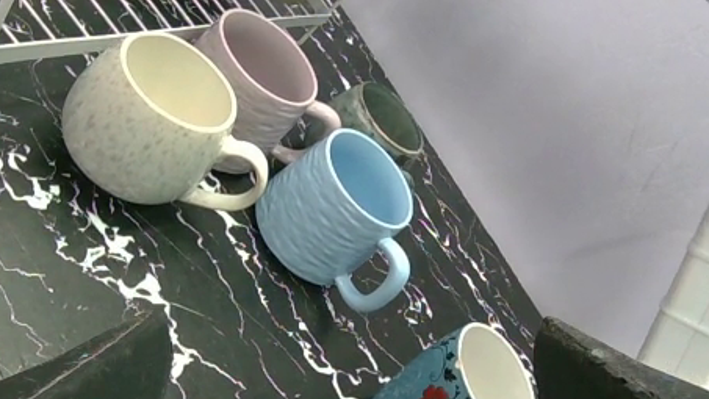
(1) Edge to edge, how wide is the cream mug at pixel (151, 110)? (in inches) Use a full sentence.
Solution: A gripper closing on the cream mug at pixel (151, 110) needs an opening of about 4.1 inches.
